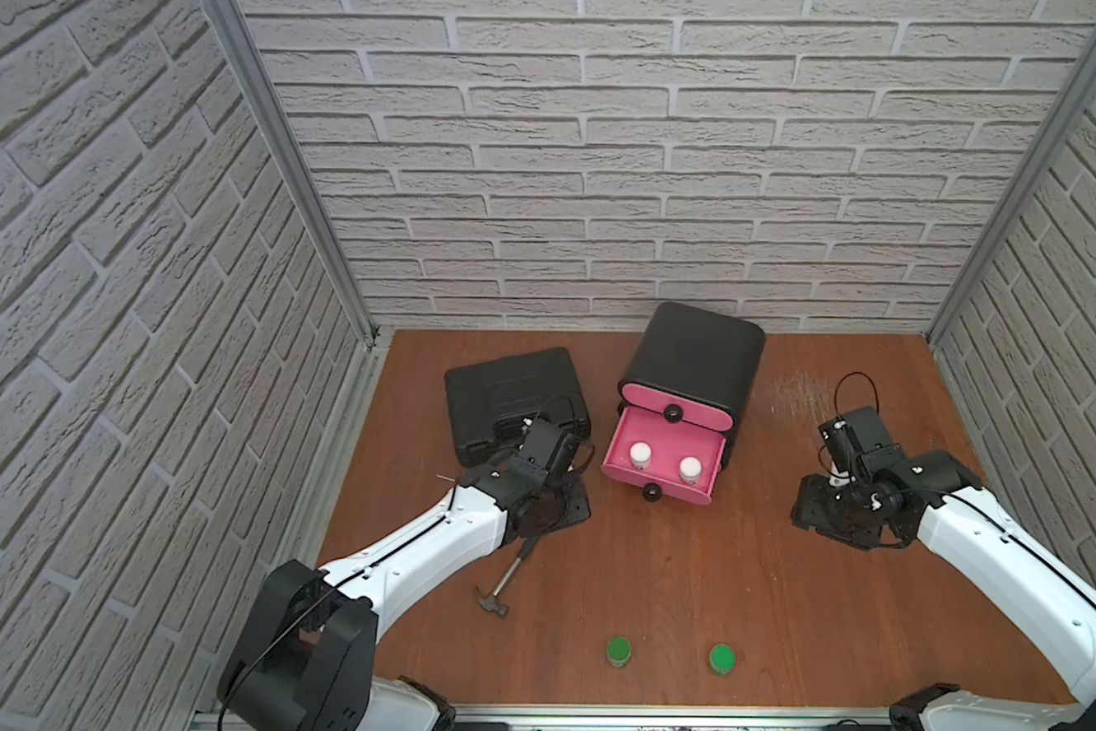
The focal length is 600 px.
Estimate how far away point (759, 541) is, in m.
0.945
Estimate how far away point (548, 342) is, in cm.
121.8
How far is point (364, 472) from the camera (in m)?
1.031
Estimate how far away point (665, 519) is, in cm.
97.0
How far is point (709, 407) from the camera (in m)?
0.887
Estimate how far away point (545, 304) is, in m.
1.218
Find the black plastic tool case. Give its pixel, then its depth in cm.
(477, 398), 105.6 cm
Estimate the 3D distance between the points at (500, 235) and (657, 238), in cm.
28.8
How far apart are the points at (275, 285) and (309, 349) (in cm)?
14.5
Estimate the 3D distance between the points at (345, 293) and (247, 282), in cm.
28.8
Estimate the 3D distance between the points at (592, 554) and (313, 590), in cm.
52.1
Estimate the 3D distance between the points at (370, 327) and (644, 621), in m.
0.818
